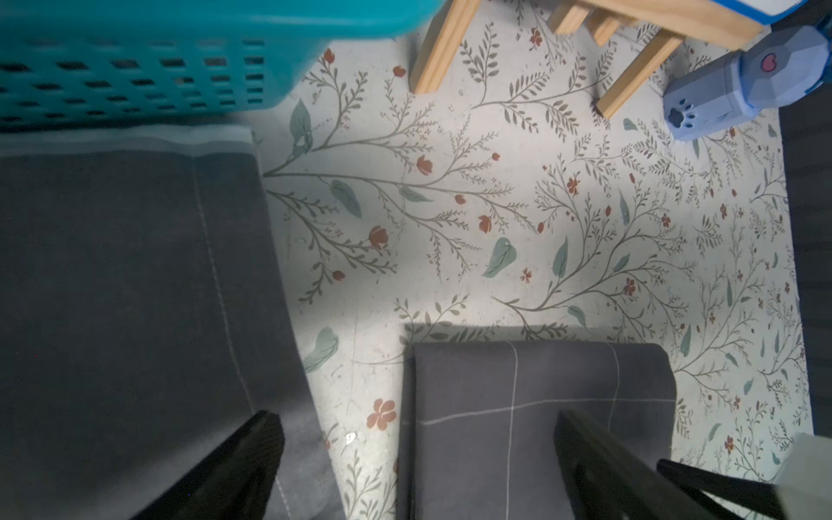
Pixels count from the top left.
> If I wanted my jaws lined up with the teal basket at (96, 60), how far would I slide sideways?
left 3.0in
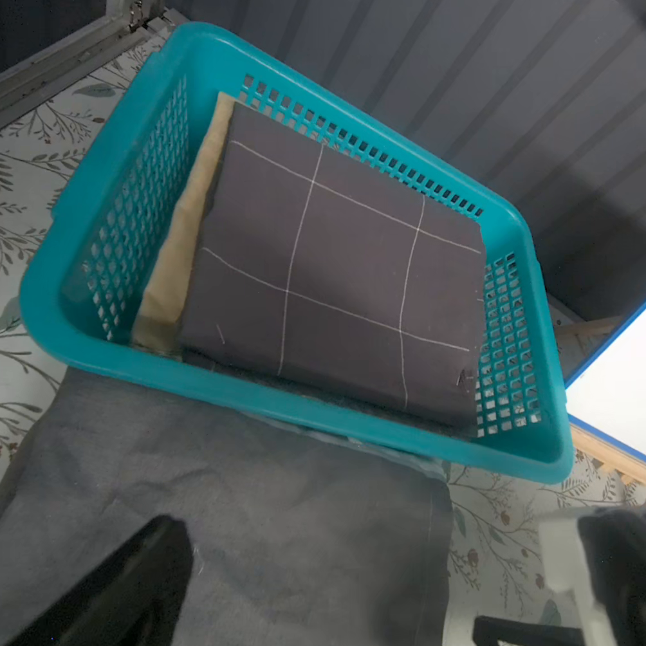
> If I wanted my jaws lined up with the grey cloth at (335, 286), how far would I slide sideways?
left 1.6in
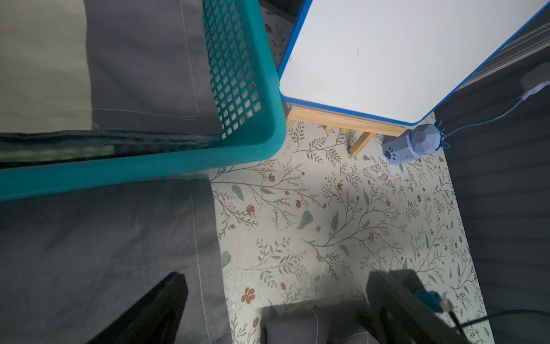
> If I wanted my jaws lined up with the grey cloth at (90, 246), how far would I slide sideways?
left 5.7in
